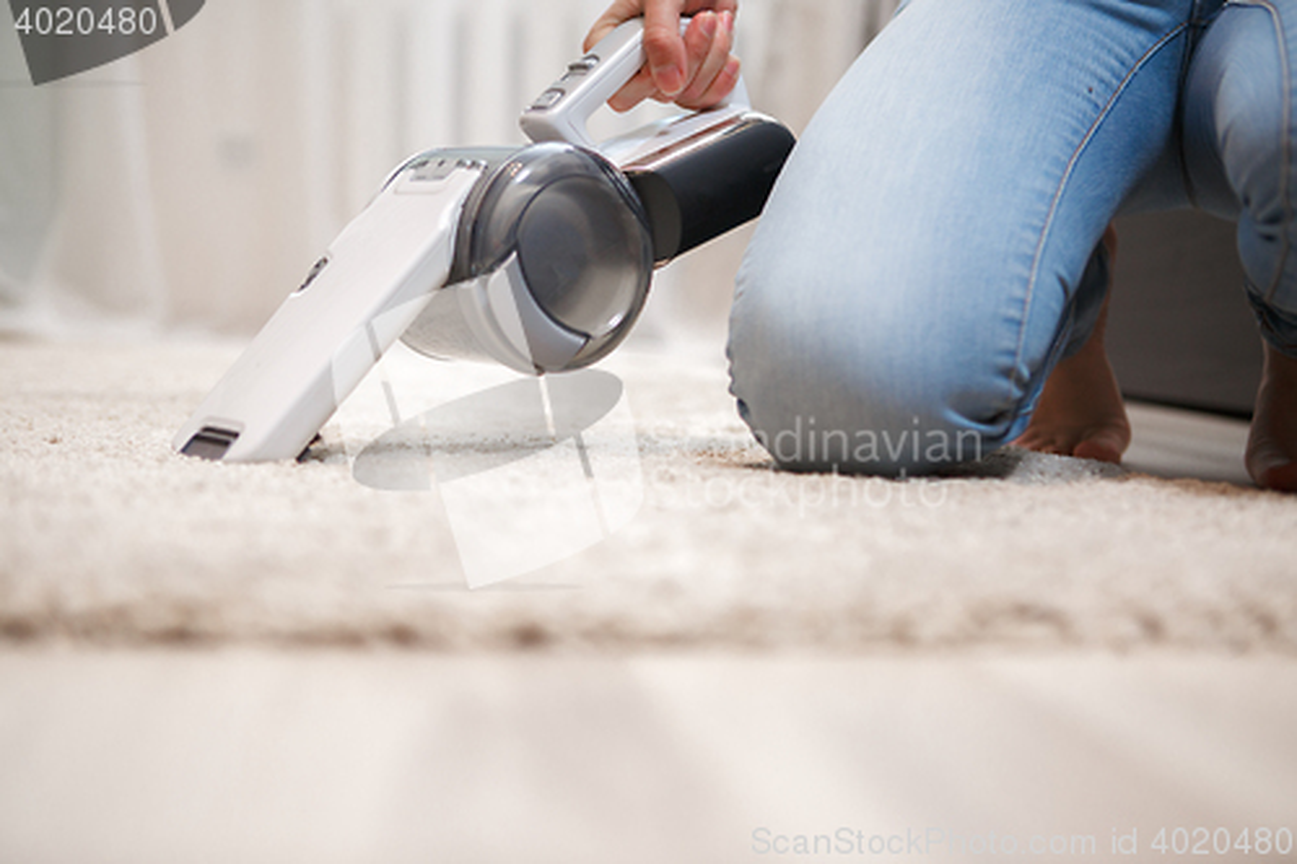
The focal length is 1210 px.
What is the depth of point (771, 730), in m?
0.437
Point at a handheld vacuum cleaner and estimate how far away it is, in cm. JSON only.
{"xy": [496, 255], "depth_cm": 72.1}
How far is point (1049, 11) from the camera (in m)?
0.756
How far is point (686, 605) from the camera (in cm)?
47.7
